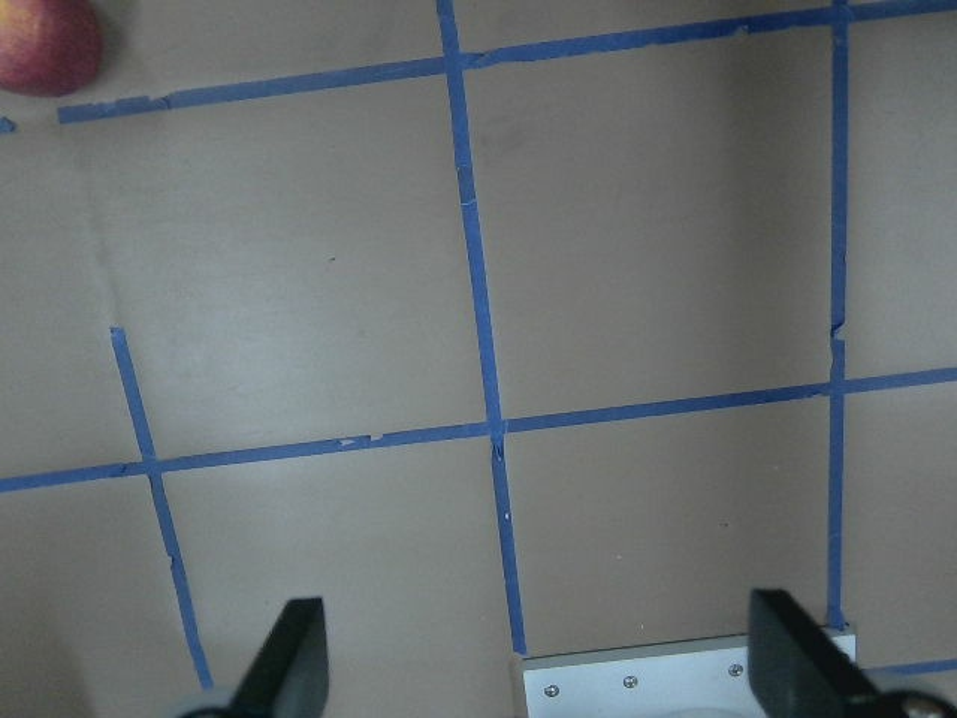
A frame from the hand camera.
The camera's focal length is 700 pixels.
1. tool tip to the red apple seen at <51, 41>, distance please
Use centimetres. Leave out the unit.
40.1
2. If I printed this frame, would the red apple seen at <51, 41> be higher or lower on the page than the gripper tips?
higher
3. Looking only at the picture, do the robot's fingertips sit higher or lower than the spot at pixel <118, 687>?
higher
